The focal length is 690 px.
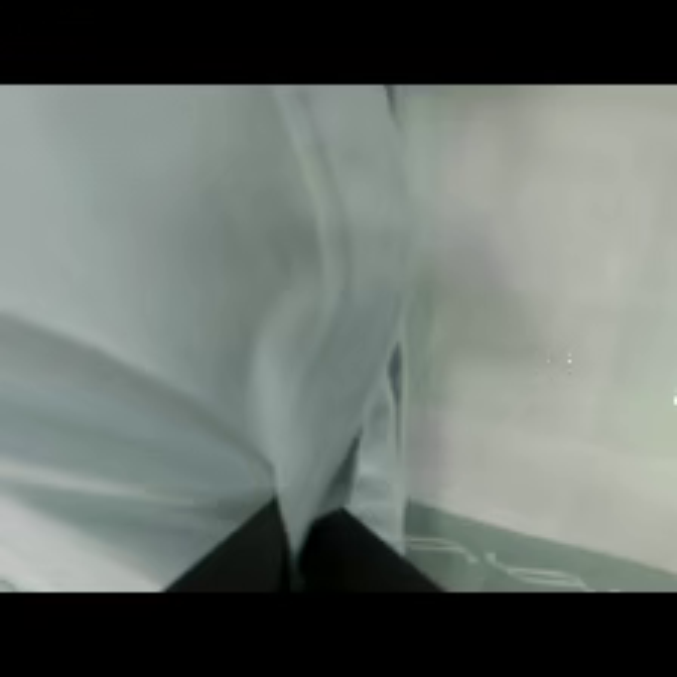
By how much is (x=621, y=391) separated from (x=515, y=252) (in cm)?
4.4

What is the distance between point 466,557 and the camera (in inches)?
9.18

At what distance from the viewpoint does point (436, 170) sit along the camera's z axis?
0.143 m

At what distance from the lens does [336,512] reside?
0.176 m

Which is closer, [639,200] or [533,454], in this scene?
[639,200]

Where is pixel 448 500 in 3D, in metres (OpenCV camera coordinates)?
(0.048, 0.039, 0.216)

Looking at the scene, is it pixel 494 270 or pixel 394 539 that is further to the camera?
pixel 394 539

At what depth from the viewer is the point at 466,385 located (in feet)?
0.588

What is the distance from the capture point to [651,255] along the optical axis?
5.38 inches

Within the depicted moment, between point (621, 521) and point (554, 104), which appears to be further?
point (621, 521)

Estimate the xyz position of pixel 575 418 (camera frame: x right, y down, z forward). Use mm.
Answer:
(70, 11, 172)

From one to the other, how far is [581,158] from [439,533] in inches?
5.41

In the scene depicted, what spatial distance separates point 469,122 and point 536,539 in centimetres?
13.3

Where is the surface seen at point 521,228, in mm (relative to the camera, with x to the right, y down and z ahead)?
(47, -31, 143)

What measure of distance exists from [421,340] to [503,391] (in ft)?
0.080

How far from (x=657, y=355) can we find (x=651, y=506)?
5.3 centimetres

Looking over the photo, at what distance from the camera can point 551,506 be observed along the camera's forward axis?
0.652 feet

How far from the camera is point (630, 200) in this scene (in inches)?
5.16

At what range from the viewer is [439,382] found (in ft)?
0.601

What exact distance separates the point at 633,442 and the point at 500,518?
54 millimetres

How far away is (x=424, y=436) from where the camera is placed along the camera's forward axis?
0.657ft
